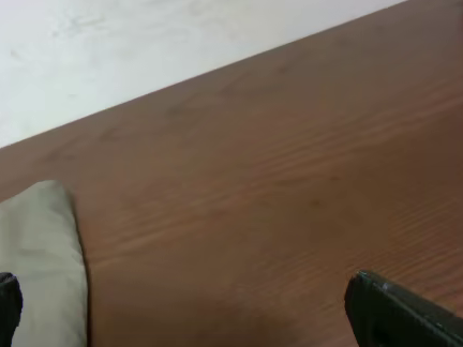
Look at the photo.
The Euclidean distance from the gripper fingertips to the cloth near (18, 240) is 29 cm.
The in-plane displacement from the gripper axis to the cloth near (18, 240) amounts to 16 cm to the left and 14 cm down.
